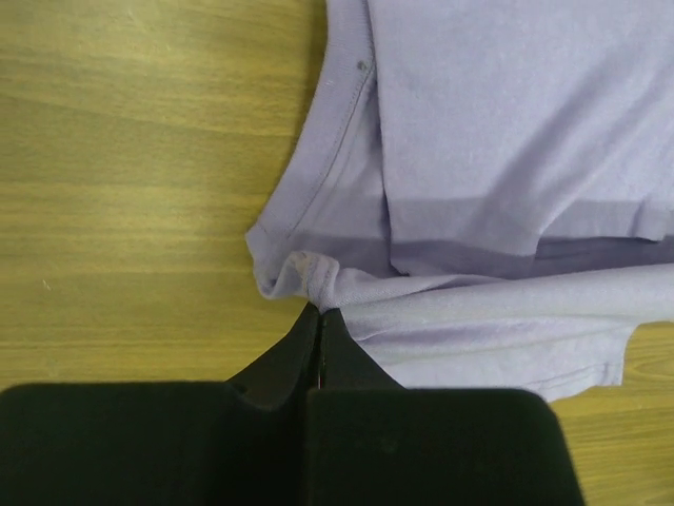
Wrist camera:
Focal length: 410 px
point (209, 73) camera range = 16.2 centimeters
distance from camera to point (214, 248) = 19.5 centimeters
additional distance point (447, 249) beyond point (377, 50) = 4.6 centimeters
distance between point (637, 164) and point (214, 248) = 22.3 centimeters
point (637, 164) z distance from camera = 21.6 centimeters
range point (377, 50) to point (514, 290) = 14.2 centimeters
